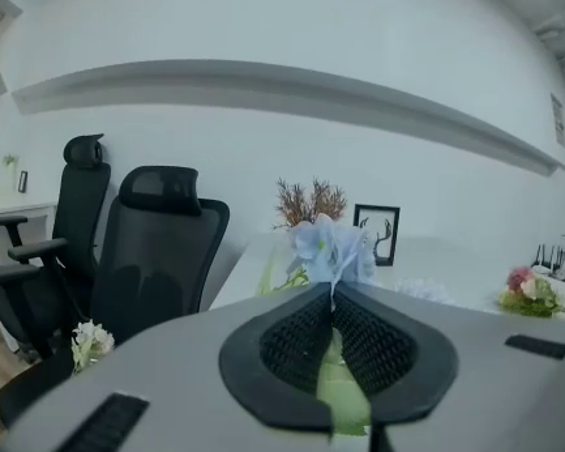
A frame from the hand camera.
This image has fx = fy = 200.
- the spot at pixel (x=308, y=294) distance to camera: 9.9 cm
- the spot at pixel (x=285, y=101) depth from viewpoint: 80.8 cm
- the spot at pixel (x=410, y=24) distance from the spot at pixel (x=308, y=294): 131.6 cm
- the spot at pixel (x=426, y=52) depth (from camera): 57.9 cm
